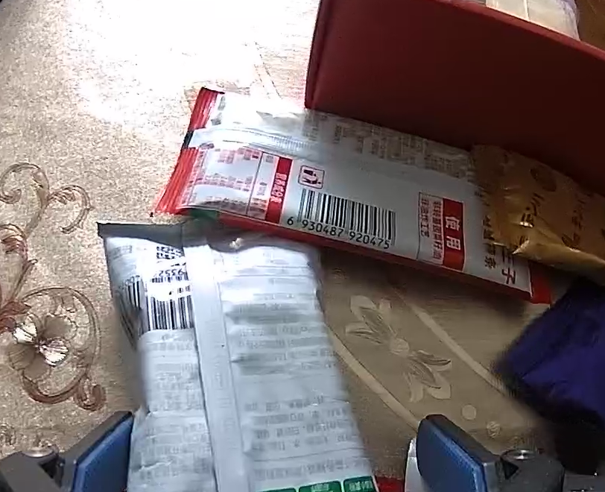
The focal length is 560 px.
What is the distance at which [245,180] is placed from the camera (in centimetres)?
17.0

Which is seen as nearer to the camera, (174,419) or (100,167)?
(174,419)

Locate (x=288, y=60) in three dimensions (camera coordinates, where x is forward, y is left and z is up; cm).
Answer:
(21.5, 0.5, 7.5)

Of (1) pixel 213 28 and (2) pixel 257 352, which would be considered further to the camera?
(1) pixel 213 28

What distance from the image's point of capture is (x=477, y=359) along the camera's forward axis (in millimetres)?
173

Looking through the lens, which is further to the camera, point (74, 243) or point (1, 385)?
point (74, 243)

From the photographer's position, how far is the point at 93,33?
21.1 centimetres

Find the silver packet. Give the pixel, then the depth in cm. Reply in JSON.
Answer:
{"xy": [231, 373], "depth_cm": 13.1}

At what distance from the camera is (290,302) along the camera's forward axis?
0.482 ft

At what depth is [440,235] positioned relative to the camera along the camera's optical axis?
175mm

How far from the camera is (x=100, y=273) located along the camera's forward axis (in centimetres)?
16.7

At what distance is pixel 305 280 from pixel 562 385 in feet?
0.298

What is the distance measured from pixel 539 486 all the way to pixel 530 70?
0.426 ft

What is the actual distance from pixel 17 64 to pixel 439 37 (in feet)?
0.541

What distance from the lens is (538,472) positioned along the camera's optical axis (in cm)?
8.9

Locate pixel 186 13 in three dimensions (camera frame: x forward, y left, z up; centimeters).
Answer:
(22.1, 4.9, 10.1)

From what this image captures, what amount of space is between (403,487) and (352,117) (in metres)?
0.127

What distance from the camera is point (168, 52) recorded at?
210 millimetres
